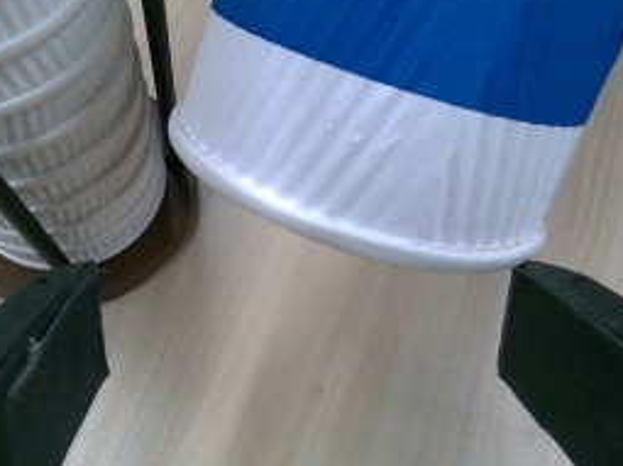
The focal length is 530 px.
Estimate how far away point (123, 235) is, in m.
0.198
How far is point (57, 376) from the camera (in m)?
0.076
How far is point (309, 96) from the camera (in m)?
0.075
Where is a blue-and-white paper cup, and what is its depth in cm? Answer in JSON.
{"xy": [387, 106], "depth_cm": 7.2}
